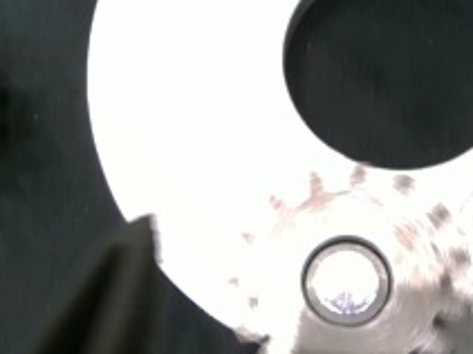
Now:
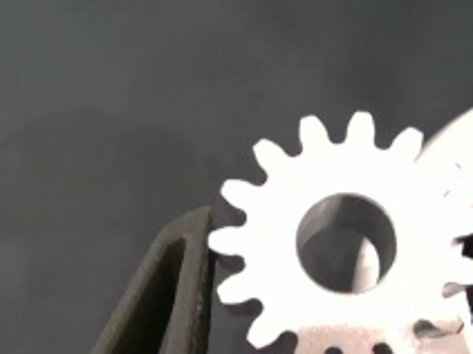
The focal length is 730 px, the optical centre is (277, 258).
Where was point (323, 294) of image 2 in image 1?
moved
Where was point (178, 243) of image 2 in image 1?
on the gripper
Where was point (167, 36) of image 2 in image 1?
out of view
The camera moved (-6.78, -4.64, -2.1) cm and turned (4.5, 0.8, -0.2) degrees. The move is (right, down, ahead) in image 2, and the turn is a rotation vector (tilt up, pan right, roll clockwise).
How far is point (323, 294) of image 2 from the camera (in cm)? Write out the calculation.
In image 1: it moved, so can't triangulate
Depth: about 10.5 cm
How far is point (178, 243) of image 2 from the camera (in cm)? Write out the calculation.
In image 1: it moves with the camera, so can't triangulate
Depth: about 10.8 cm
